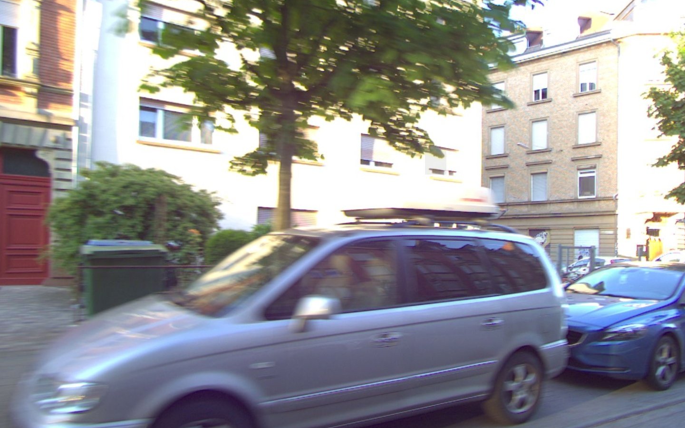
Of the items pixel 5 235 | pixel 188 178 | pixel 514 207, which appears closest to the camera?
pixel 5 235

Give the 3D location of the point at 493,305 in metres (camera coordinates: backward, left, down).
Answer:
(-3.96, -1.29, 0.75)

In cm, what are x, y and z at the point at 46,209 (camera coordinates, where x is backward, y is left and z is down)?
(-1064, 668, -9)

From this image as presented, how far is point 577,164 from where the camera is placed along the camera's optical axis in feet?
104

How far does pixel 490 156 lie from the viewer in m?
35.6

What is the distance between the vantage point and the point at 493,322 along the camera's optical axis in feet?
12.7

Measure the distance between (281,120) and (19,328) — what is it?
5.65m

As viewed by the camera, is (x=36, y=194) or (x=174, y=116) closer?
(x=174, y=116)

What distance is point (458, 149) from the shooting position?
20.4m

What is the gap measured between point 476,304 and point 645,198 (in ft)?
98.9

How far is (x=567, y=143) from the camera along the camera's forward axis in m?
32.3

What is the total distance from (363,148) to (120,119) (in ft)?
27.5

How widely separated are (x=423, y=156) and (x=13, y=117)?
11.2 m

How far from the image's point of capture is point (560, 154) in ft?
107

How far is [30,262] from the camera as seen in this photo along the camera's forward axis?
41.5ft

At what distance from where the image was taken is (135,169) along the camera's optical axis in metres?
11.5

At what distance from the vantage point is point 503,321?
13.3 feet

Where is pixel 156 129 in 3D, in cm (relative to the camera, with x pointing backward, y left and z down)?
(-1428, 558, -243)

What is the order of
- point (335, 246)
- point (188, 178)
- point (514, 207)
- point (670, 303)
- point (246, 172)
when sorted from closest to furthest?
point (335, 246) < point (670, 303) < point (246, 172) < point (188, 178) < point (514, 207)

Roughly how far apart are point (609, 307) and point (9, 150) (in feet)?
52.6

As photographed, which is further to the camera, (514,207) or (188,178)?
(514,207)

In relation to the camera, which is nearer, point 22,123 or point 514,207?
point 22,123

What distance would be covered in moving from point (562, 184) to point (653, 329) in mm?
29563
